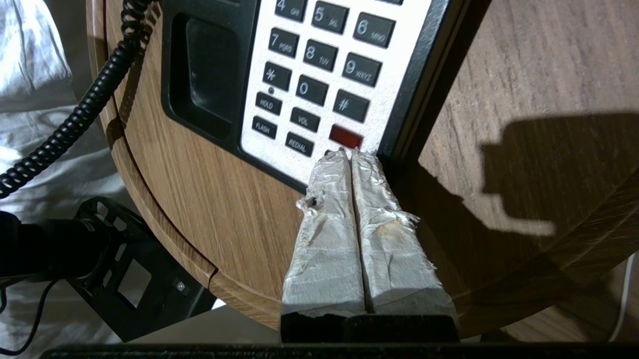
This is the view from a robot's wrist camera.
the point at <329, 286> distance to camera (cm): 7
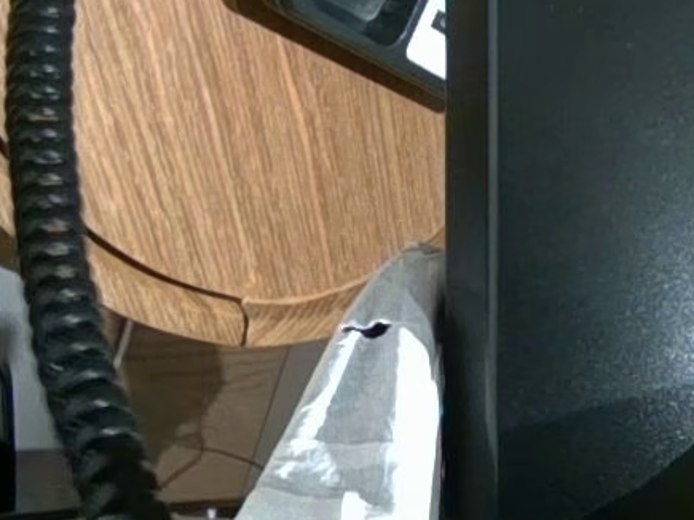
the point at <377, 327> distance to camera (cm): 10
